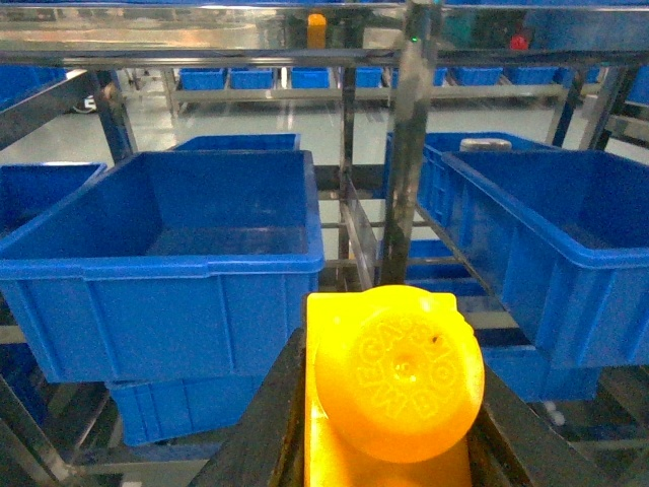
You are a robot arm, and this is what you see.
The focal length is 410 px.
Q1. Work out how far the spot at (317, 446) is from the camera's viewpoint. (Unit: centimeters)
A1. 7.1

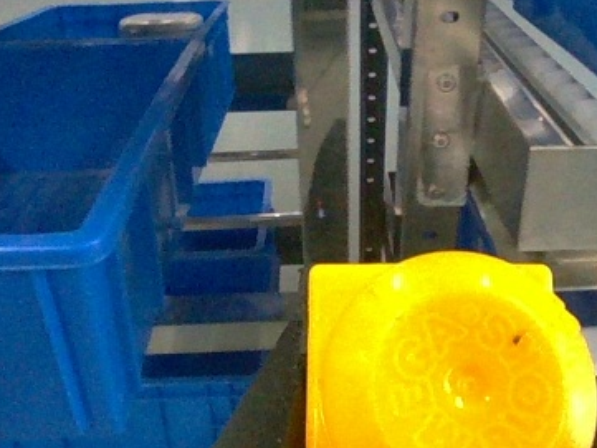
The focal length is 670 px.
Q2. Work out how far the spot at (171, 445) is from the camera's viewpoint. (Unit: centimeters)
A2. 94.4

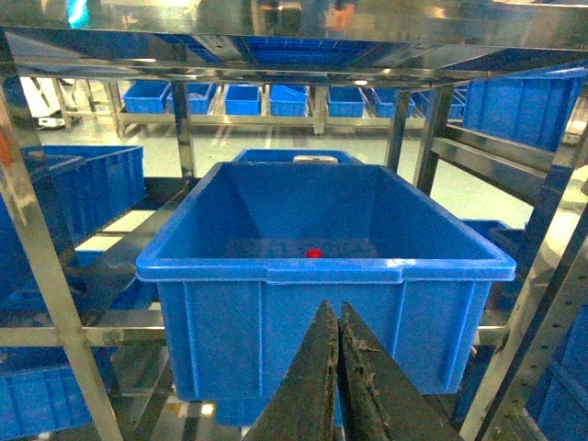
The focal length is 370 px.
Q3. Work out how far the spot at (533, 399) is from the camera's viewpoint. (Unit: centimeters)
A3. 80.5

